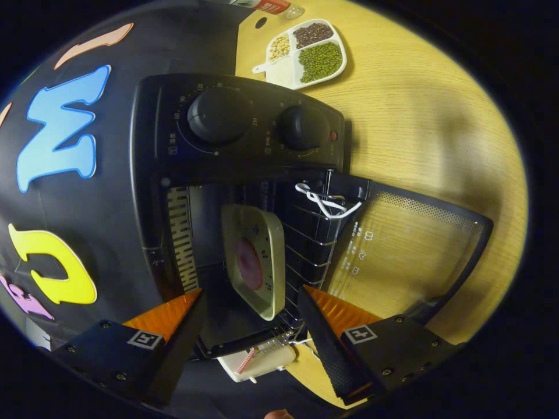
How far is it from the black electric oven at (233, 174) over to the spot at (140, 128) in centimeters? 6.5
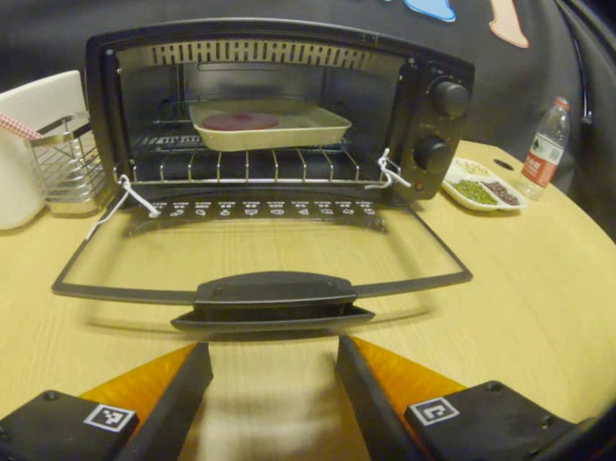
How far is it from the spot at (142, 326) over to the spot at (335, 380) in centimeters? 13.3
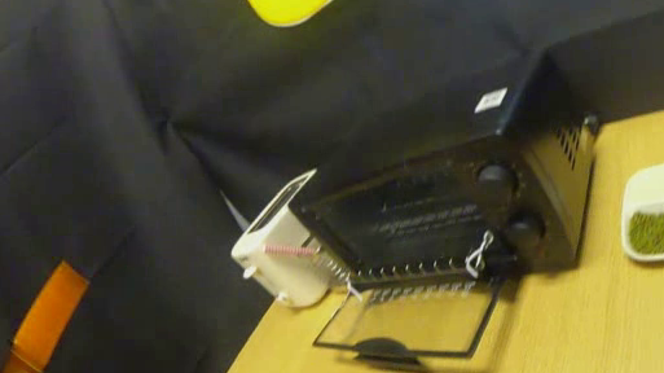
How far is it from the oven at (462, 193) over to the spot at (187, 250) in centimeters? 113.0
